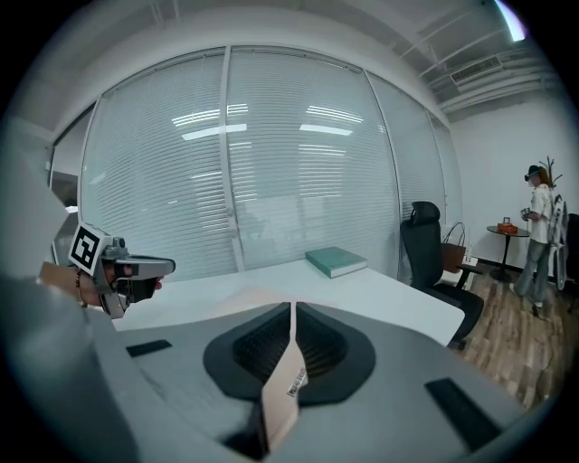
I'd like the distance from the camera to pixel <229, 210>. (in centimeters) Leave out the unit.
56.3
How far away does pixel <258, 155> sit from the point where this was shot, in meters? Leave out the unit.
0.595
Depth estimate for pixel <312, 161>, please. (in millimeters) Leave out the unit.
663
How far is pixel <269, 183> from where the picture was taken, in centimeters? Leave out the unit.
62.2
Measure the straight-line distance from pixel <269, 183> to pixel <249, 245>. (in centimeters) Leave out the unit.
31.0
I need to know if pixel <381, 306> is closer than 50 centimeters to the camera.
Yep.
